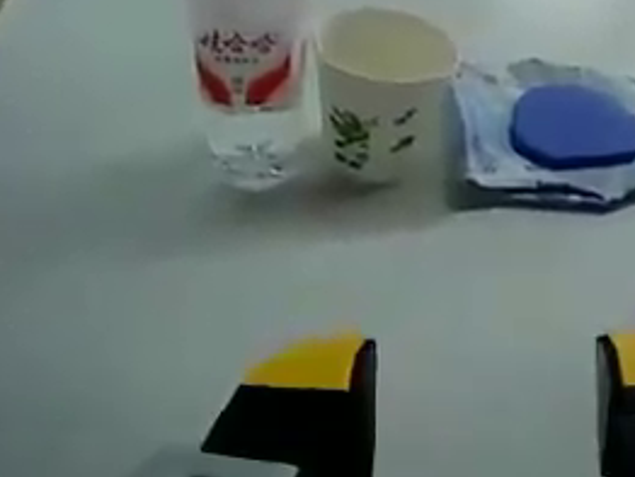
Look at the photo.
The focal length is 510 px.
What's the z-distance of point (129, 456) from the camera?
around 7.9 inches
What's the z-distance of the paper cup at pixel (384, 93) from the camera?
around 9.0 inches
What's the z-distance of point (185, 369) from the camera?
around 8.9 inches
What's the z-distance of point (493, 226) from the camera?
around 10.8 inches
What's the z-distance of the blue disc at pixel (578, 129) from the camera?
around 12.0 inches
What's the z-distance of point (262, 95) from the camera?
around 9.0 inches
